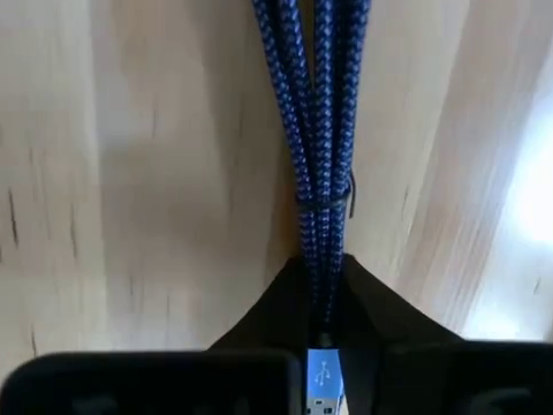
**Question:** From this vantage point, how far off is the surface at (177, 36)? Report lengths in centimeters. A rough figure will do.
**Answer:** I'd estimate 8 centimeters.

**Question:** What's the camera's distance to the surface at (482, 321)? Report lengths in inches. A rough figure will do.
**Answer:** I'd estimate 5 inches.

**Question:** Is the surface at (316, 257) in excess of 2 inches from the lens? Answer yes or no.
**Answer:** yes

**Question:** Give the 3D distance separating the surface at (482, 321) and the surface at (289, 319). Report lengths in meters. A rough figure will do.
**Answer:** That's roughly 0.10 meters.

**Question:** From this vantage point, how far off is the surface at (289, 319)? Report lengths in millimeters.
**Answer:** The camera is 67 millimeters from the surface at (289, 319).

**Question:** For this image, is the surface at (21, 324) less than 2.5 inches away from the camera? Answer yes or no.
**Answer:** no

